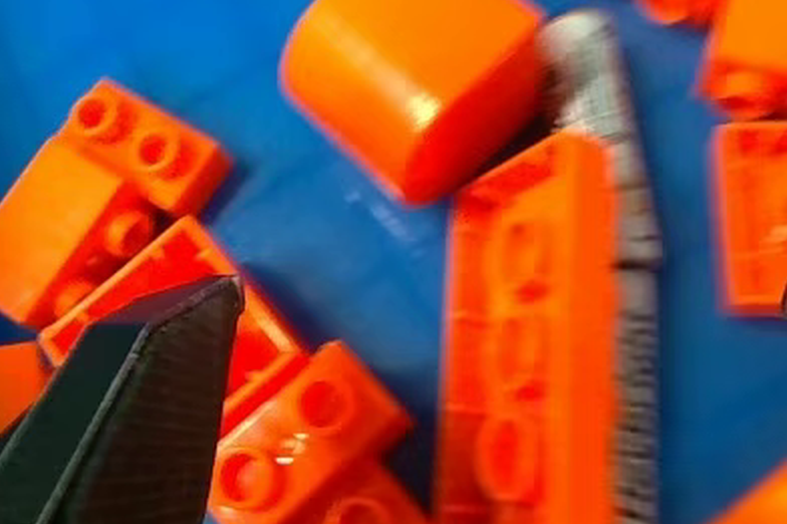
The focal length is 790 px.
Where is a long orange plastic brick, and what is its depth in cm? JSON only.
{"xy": [535, 362], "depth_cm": 11.9}
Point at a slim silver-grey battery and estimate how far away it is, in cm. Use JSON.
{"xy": [625, 280], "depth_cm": 12.5}
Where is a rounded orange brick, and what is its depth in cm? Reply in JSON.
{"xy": [412, 57], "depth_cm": 12.8}
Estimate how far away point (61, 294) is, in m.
0.140
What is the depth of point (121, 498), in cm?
6.6
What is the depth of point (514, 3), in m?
0.128
